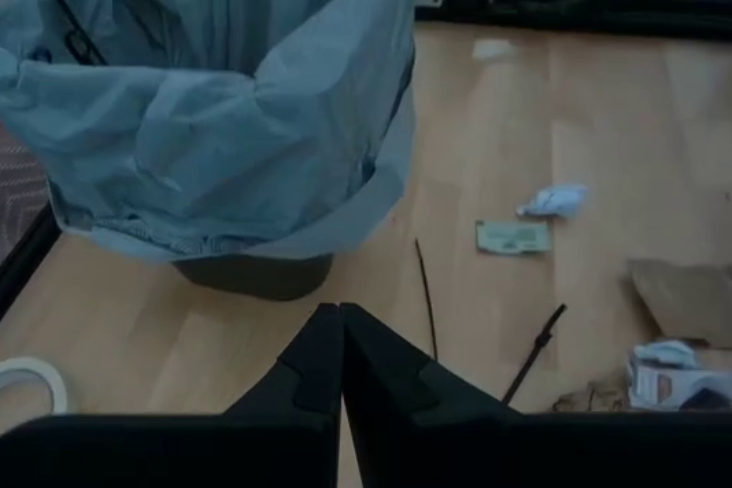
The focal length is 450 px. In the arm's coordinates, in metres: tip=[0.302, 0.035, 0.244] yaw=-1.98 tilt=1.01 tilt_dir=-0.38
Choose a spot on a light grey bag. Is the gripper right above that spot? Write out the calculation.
Light grey bag: at (222, 145)
Going straight down, the gripper lands: below the image
Offset right in the image ≈ -0.050 m
Offset up in the image ≈ 0.109 m
Image right, in the arm's axes = (cos(yaw), sin(yaw)) = (cos(-1.98), sin(-1.98)) = (-0.398, -0.917)
Image up, in the arm's axes = (-sin(yaw), cos(yaw)) = (0.917, -0.398)
Move = offset right × image right + offset up × image up = -0.050 × (-0.398, -0.917) + 0.109 × (0.917, -0.398) = (0.120, 0.002) m
Target = tip + move = (0.302, 0.035) + (0.120, 0.002) = (0.422, 0.037) m
Length of the move = √(0.120² + 0.002²) = 0.120 m
Lined up (within 0.02 m)? 0.120 ≥ 0.02, so no
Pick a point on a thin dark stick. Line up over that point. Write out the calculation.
Thin dark stick: at (417, 240)
Going straight down, the gripper lands: below the image
Offset right in the image ≈ 0.081 m
Offset up in the image ≈ 0.204 m
Image right, in the arm's axes = (cos(yaw), sin(yaw)) = (cos(-1.98), sin(-1.98)) = (-0.398, -0.917)
Image up, in the arm's axes = (-sin(yaw), cos(yaw)) = (0.917, -0.398)
Move = offset right × image right + offset up × image up = 0.081 × (-0.398, -0.917) + 0.204 × (0.917, -0.398) = (0.155, -0.155) m
Target = tip + move = (0.302, 0.035) + (0.155, -0.155) = (0.457, -0.120) m
Length of the move = √(0.155² + (-0.155)²) = 0.219 m
Lined up before the move (within 0.02 m)? 0.219 ≥ 0.02, so no
